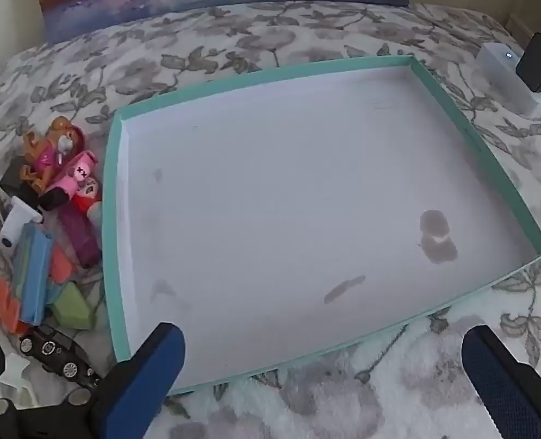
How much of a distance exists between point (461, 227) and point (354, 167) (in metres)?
0.097

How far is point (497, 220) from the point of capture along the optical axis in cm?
22.5

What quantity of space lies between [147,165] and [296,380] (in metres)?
0.204

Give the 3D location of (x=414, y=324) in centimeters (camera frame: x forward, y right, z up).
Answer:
(19.6, 9.3, -6.9)

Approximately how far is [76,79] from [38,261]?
0.284m

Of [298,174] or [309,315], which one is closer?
[309,315]

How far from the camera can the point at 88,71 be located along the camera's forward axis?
0.366 metres

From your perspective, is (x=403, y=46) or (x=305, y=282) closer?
(x=305, y=282)

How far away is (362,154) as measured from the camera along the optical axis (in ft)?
0.863

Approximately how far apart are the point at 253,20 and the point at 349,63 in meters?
0.185

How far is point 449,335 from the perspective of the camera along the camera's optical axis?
19.0 centimetres

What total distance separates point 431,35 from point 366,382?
43.5 centimetres

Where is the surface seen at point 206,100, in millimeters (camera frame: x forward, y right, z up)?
(288, -60, 107)

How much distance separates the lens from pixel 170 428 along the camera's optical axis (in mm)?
173

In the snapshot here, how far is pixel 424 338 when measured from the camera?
0.626 feet

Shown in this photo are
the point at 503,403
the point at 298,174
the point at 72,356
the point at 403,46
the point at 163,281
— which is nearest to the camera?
the point at 503,403

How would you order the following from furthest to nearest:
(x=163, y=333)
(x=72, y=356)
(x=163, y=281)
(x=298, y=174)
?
(x=298, y=174) > (x=163, y=281) > (x=72, y=356) > (x=163, y=333)

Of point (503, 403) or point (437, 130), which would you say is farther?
point (437, 130)

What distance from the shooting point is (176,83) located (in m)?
0.328

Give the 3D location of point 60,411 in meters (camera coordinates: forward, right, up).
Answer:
(0.061, -0.055, -0.046)

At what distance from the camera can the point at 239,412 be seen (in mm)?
177

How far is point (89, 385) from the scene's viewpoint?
0.165 m

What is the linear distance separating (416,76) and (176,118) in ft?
0.786
